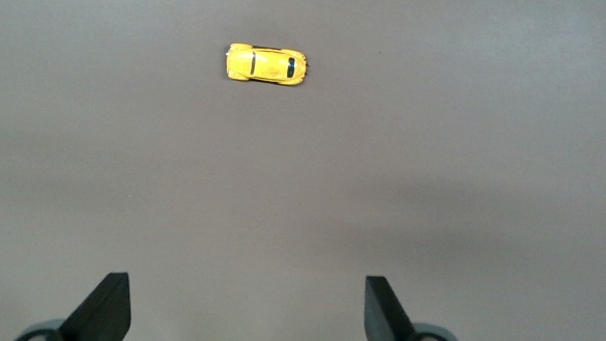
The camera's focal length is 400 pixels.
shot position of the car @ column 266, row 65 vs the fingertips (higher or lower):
higher
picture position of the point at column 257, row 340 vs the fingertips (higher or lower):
lower
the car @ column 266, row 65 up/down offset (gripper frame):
0.111 meters up
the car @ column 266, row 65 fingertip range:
0.385 meters
